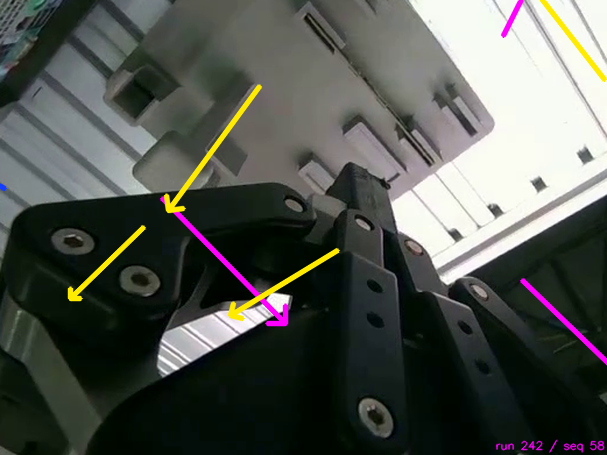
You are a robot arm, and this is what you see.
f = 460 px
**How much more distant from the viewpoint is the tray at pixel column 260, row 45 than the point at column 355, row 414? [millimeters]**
254

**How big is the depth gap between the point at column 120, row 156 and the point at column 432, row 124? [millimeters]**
50

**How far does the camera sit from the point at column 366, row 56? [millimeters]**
314

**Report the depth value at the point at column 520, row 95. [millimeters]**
327

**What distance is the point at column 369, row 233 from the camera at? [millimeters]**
119

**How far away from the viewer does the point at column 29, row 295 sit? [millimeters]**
75

